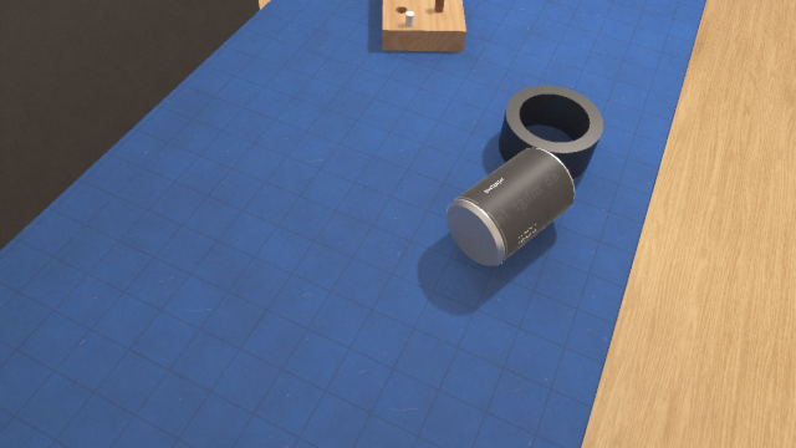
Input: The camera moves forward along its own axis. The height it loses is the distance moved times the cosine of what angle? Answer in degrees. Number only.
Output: 37
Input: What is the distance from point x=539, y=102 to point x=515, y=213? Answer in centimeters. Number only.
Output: 19
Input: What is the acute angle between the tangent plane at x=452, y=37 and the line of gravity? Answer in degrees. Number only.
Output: 1
